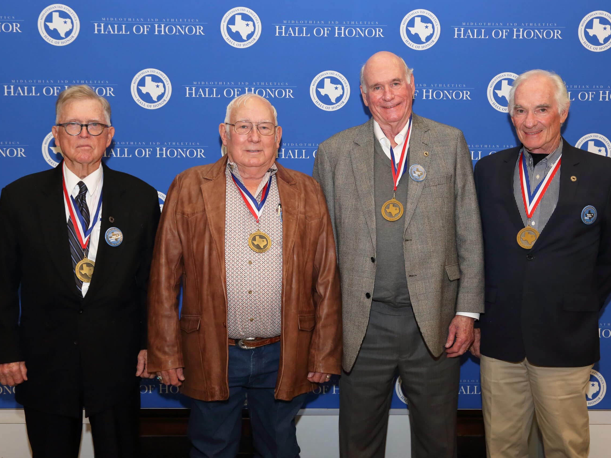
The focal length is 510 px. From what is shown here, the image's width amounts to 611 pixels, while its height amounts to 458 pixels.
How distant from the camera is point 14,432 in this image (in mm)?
3352

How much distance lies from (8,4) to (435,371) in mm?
3356

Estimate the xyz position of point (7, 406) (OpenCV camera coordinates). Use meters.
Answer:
(-2.02, 1.20, 3.45)

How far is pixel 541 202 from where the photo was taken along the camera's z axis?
2.44 m

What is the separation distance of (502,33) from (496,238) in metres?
1.53

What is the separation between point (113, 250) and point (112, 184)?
33 centimetres

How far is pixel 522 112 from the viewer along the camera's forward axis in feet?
8.27

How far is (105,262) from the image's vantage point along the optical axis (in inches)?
90.1

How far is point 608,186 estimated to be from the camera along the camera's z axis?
7.93 feet

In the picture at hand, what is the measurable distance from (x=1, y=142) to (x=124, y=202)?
4.79ft

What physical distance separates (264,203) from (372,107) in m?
0.76

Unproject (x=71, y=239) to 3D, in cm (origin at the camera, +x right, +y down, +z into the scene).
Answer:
(-106, 5, 230)

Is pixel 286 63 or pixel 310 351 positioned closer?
pixel 310 351

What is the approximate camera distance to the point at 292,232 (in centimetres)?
230

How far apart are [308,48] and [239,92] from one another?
53 centimetres

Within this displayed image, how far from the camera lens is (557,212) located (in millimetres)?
2381

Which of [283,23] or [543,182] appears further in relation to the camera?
[283,23]

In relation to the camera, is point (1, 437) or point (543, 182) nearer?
point (543, 182)

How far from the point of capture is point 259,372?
93.8 inches

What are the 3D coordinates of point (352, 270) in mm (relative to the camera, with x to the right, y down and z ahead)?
(227, 201, 2437)

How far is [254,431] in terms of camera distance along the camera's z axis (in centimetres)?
254
